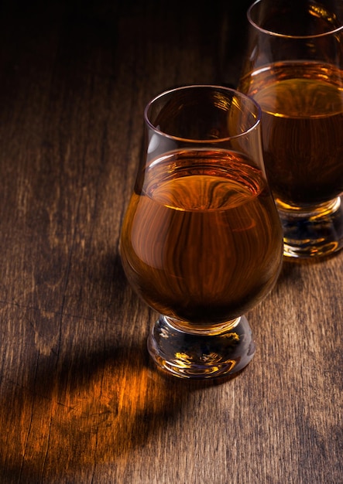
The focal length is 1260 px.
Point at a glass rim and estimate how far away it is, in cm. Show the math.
Position in the image: (207, 87)
Edges: (144, 114), (260, 114)
Size in the image = 260 − 144 = 116 px
True size ≈ 4.6 cm
Depth = focal length × true size ÷ size in the image = 1260 × 4.6 ÷ 116 = 50.0 cm
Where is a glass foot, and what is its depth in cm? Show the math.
Position in the image: (201, 349)
Edges: (148, 349), (255, 349)
Size in the image = 255 − 148 = 107 px
True size ≈ 4.6 cm
Depth = focal length × true size ÷ size in the image = 1260 × 4.6 ÷ 107 = 54.2 cm
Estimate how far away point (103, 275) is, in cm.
59.6
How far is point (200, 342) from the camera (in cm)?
53.8
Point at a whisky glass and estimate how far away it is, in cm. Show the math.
Position in the image: (201, 229)
Edges: (201, 87), (201, 377)
Size in the image = 377 − 87 = 290 px
True size ≈ 11.7 cm
Depth = focal length × true size ÷ size in the image = 1260 × 11.7 ÷ 290 = 50.8 cm
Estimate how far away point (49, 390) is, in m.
0.528
